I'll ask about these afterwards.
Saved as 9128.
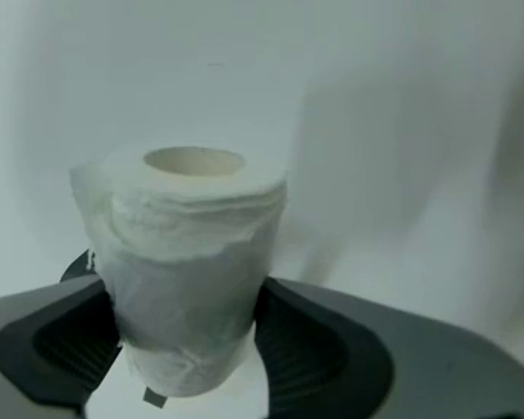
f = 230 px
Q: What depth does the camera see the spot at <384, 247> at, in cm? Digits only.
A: 22.8
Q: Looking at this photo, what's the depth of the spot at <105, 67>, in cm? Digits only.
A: 14.9
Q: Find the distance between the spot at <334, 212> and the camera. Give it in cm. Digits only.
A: 21.1
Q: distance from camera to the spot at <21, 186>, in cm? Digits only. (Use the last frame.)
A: 19.0
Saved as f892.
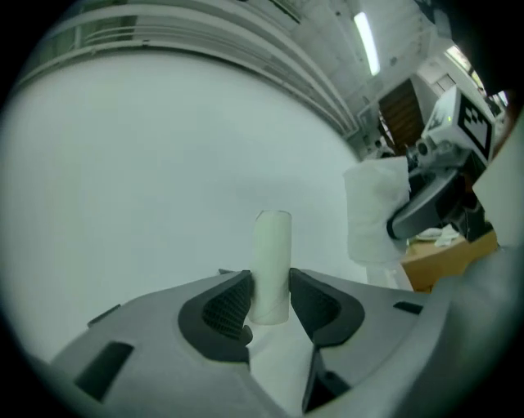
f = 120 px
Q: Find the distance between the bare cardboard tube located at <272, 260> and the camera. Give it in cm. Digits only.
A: 10.3
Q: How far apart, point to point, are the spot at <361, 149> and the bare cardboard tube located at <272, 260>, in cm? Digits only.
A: 567.5
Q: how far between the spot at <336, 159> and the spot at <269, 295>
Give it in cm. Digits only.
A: 125.1
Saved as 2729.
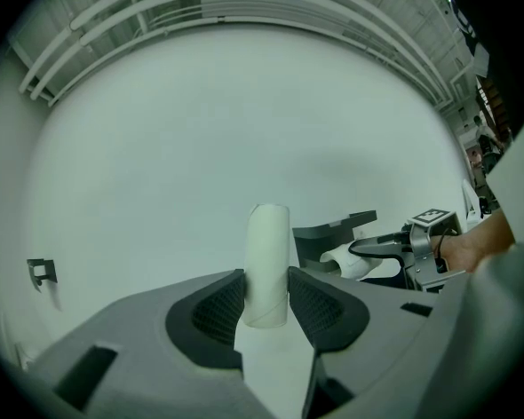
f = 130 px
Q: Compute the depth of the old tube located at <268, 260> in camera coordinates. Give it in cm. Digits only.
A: 10.5
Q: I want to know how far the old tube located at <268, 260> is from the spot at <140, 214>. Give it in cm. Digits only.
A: 32.2
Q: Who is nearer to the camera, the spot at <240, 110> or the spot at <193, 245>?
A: spot at <193, 245>
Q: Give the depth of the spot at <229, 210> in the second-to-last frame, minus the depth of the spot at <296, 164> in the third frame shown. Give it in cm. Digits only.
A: -8.2
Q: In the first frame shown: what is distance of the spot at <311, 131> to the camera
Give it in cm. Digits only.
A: 18.3
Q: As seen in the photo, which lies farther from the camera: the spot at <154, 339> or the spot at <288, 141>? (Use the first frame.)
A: spot at <288, 141>
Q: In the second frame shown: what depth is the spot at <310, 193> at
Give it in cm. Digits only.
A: 45.7
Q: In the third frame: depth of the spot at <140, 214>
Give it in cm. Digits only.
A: 25.0
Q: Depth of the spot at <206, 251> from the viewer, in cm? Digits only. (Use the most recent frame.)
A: 26.3
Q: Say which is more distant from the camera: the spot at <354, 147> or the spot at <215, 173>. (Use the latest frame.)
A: spot at <354, 147>
